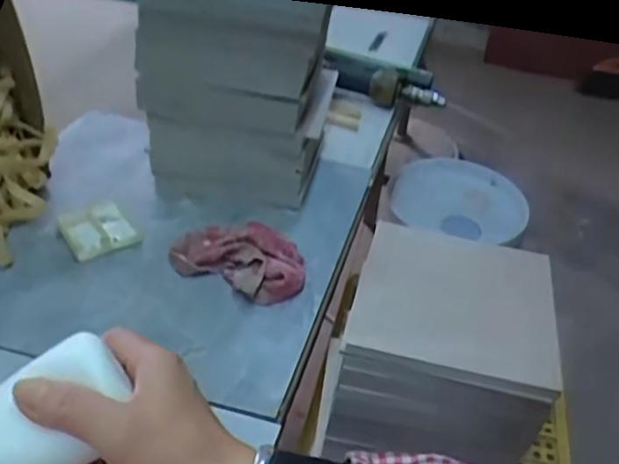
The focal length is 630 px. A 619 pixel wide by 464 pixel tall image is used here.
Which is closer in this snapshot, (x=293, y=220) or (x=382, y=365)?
(x=382, y=365)

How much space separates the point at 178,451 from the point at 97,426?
0.041 m

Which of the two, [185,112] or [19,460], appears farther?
[185,112]

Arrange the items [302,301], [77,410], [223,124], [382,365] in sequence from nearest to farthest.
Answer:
[77,410]
[382,365]
[302,301]
[223,124]

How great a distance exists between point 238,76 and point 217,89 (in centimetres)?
3.1

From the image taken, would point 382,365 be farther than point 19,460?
Yes

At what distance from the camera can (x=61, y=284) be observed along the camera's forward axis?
2.039 feet

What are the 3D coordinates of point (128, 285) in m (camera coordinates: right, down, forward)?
(-0.174, 0.051, 0.621)

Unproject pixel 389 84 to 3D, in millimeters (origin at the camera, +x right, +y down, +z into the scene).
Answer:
(125, -232, 991)

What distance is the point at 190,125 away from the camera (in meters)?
0.694

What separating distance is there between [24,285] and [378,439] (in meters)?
0.370

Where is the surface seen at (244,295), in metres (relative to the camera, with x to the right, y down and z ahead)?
(-0.061, 0.060, 0.606)

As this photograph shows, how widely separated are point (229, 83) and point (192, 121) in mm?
70

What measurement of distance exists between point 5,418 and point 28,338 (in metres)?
0.243

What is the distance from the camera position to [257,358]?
55.5cm

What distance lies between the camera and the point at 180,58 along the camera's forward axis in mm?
644

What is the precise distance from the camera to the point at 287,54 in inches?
24.38

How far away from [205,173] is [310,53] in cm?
19.3

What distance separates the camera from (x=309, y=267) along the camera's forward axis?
2.138 ft

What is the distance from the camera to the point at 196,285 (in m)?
0.619

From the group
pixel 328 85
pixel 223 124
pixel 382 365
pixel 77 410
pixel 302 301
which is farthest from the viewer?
pixel 328 85

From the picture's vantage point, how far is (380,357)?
55.1 cm

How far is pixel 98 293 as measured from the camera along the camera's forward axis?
2.008ft
